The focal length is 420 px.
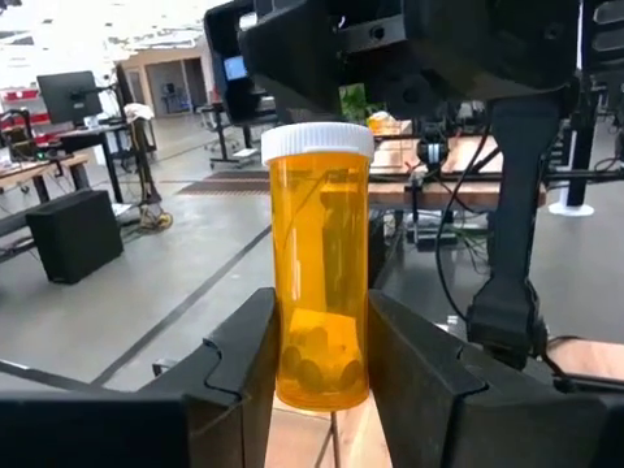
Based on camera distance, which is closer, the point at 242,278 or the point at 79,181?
the point at 242,278

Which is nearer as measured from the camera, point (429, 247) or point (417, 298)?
point (417, 298)

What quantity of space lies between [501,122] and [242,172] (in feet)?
16.92

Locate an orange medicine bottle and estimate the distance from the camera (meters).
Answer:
(319, 273), 0.093 meters

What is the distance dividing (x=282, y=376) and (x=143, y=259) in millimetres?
3461

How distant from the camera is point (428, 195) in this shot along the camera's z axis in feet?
4.99

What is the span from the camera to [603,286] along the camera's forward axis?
7.761ft

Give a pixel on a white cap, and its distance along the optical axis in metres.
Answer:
(317, 141), 0.092 metres

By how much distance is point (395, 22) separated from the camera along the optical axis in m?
0.18

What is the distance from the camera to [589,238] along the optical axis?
2.88m

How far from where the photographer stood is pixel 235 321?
8.3 centimetres

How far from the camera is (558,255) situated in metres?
2.70

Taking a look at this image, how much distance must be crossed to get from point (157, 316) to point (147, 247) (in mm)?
1181

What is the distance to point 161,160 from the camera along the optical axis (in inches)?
238.24

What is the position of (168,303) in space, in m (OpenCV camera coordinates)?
(-0.917, 0.443, 2.628)

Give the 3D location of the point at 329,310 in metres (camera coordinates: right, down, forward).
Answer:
(0.004, 0.017, 0.093)

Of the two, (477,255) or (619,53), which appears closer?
(619,53)

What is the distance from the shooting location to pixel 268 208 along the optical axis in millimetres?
4093

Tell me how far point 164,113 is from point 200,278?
3.81 m
